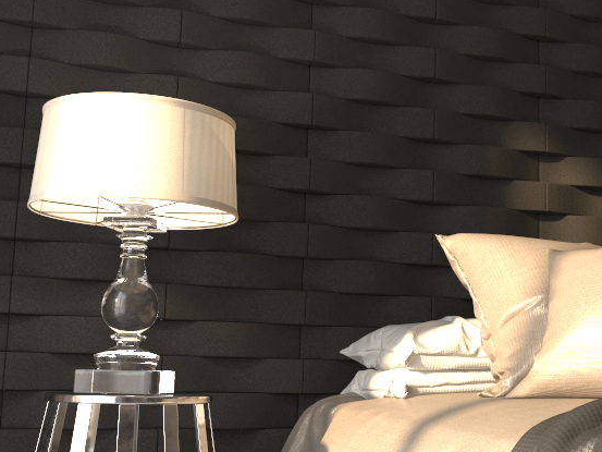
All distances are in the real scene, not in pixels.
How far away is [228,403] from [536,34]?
5.15 feet

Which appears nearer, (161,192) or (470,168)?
(161,192)

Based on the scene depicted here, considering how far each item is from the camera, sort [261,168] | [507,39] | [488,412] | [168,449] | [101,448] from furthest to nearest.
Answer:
[507,39]
[261,168]
[101,448]
[168,449]
[488,412]

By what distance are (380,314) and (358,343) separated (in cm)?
18

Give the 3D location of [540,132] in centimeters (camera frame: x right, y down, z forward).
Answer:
(79, -31, 310)

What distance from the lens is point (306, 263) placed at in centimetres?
288

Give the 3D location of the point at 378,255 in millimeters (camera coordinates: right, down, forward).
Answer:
(238, 90, 2934)

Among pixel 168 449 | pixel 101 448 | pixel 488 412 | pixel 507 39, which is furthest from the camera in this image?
pixel 507 39

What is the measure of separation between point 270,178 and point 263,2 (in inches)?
20.9

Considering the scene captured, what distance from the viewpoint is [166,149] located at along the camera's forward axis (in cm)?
207

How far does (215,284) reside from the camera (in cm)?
277

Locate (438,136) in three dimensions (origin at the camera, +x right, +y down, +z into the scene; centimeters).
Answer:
(43, -28, 300)

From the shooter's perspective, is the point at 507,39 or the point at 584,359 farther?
the point at 507,39

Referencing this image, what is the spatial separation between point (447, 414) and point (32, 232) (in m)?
1.28

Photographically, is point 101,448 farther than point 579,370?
Yes

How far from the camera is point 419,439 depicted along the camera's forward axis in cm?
191

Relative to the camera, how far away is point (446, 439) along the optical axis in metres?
1.80

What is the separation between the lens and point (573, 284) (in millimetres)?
2098

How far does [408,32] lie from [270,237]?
81 centimetres

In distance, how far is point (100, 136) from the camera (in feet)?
6.78

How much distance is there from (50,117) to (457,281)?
1.38 m

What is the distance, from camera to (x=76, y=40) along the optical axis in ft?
9.08

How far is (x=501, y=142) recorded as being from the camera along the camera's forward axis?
3093 mm
